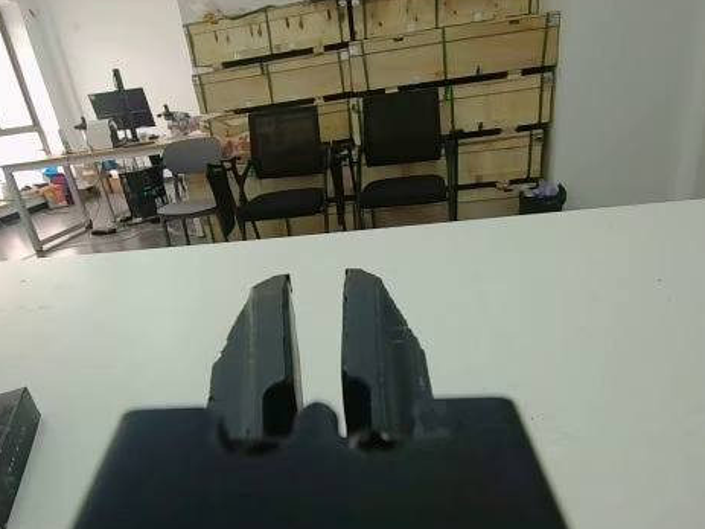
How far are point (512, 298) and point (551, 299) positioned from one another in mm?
33

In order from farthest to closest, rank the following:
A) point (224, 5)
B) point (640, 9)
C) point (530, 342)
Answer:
1. point (224, 5)
2. point (640, 9)
3. point (530, 342)

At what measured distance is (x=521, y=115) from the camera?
275.2 centimetres

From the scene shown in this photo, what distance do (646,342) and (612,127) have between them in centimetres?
268.8

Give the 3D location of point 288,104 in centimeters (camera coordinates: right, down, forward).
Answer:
(-43.8, -108.3, 315.6)

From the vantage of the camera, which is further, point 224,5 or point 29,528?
point 224,5

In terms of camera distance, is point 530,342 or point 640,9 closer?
point 530,342

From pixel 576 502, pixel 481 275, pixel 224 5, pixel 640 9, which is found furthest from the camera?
pixel 224 5

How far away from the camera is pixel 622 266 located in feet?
1.52

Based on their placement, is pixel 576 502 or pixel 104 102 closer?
pixel 576 502

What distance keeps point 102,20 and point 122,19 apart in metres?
0.21

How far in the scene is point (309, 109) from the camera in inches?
109.96

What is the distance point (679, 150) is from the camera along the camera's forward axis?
2561mm

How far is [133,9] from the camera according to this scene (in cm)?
401.4

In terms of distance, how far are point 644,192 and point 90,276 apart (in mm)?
2862

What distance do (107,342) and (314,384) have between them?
239mm

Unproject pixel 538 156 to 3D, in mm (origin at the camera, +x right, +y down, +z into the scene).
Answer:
(1093, -632, 2794)

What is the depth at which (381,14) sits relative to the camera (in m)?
2.95

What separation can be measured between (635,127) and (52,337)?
2.92 meters

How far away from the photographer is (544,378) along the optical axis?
0.999ft

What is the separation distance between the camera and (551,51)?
266.6cm

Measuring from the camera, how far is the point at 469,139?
2.82 metres

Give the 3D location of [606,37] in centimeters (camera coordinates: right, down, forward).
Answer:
(131.4, -117.0, 250.4)
